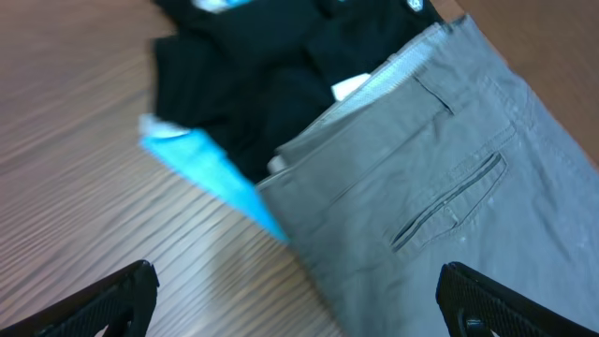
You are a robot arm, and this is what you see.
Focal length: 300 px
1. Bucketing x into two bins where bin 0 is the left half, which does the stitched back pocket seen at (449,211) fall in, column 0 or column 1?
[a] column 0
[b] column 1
[b]
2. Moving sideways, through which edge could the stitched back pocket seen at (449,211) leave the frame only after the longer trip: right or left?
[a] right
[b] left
[b]
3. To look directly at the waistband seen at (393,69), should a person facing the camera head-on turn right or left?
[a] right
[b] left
[b]
